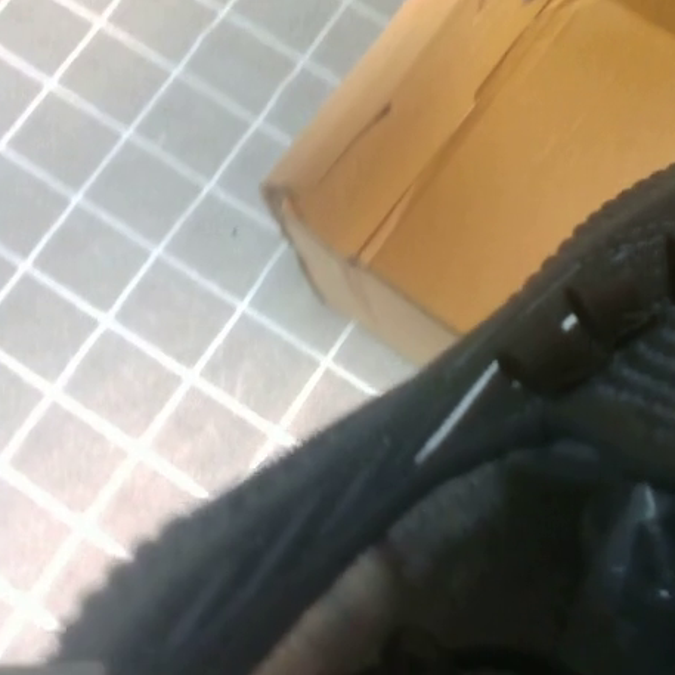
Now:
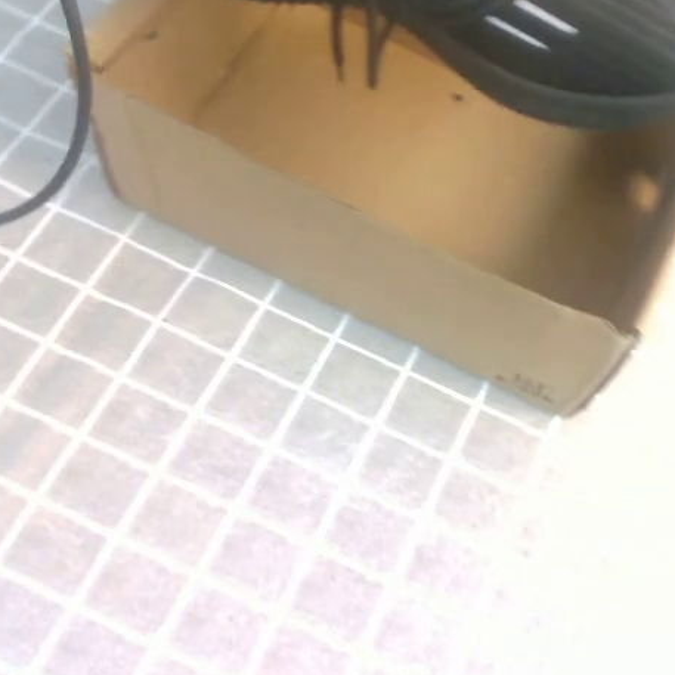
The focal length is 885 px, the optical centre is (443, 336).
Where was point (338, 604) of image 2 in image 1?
out of view
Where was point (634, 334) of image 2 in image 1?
out of view
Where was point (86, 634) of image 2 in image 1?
out of view
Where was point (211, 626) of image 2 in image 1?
out of view
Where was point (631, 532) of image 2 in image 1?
out of view
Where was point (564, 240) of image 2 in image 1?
out of view
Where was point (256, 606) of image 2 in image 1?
out of view
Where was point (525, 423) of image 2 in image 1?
out of view
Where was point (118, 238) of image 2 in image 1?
[321, 358]
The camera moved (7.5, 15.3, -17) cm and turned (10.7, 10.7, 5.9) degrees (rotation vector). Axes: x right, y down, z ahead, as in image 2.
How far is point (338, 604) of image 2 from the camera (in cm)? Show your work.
Match in image 1: out of view, so can't triangulate
Depth ≈ 47.4 cm
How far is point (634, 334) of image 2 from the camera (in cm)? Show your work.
Match in image 1: out of view, so can't triangulate
Depth ≈ 42.9 cm
